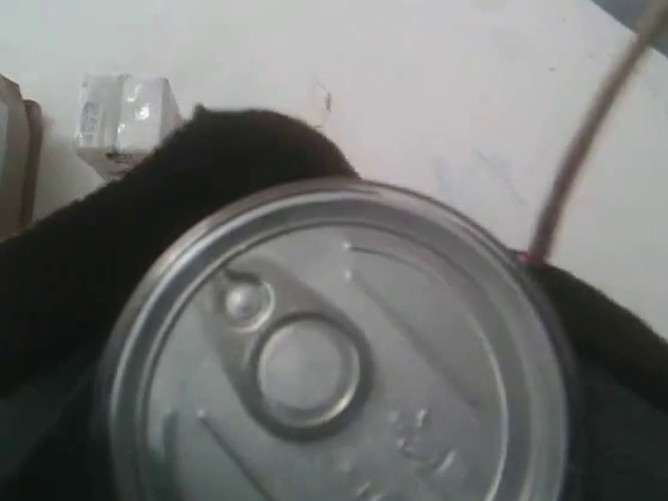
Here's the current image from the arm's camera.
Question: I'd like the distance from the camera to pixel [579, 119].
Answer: Approx. 42.8 centimeters.

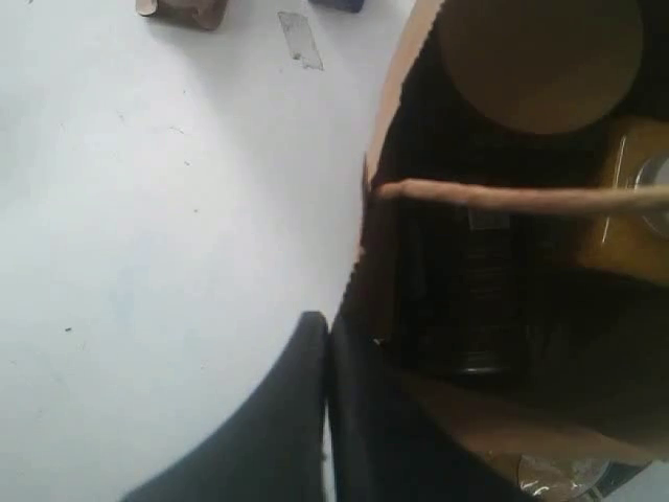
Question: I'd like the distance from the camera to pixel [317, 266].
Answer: Approx. 37.9 centimeters.

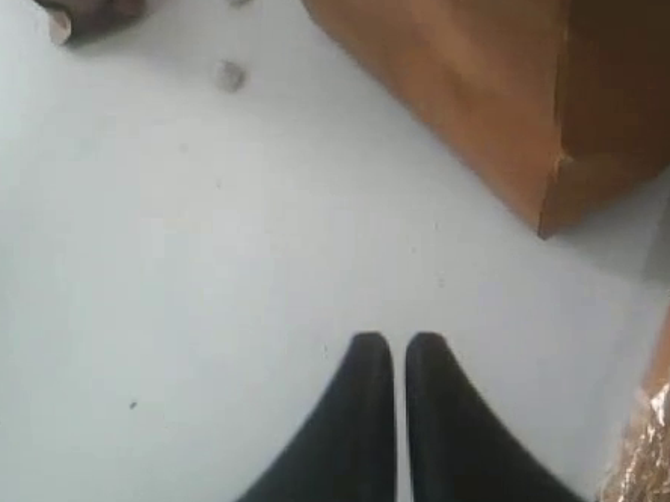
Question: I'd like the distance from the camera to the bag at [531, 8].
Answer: Approx. 18.4 centimeters.

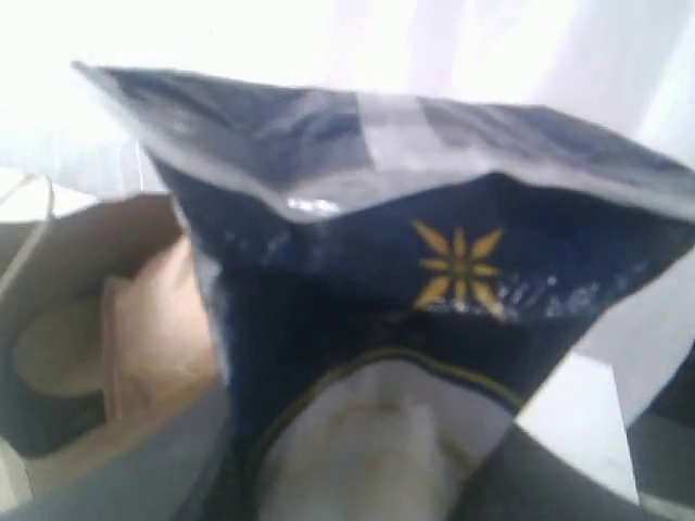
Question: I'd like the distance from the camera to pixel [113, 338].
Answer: Approx. 41.6 centimeters.

